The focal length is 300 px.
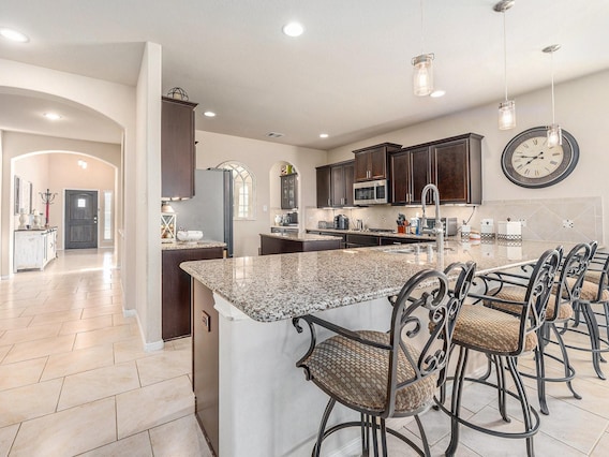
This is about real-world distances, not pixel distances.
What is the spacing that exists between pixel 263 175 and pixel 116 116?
2.96 m

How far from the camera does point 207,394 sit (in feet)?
4.80

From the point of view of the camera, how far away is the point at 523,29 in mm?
2471

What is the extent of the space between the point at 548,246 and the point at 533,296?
186 centimetres

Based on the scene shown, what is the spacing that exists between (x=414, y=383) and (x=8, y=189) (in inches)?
275

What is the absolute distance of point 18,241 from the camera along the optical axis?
563 centimetres

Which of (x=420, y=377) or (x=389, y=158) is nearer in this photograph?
(x=420, y=377)

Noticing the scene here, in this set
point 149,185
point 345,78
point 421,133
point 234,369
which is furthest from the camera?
point 421,133

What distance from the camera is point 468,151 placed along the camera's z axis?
4015 millimetres

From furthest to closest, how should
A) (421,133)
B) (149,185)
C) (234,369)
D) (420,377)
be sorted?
(421,133), (149,185), (234,369), (420,377)

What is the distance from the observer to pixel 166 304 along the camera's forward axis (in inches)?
108

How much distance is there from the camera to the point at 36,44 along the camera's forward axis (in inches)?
98.8

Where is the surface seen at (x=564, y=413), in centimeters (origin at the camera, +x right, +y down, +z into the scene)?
(152, 108, 186)

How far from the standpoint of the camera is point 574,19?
2379 millimetres

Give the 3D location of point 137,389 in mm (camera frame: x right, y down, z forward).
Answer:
(-1107, 1070, 1972)

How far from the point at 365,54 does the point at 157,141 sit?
6.59 ft

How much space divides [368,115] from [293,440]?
4.22 meters

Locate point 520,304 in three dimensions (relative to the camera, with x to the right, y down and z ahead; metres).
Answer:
(0.93, 0.33, 1.35)

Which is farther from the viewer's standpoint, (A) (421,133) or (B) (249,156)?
(B) (249,156)

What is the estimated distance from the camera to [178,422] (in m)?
1.68

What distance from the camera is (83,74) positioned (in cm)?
306

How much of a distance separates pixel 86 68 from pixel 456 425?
4.10 meters

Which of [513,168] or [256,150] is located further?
[256,150]
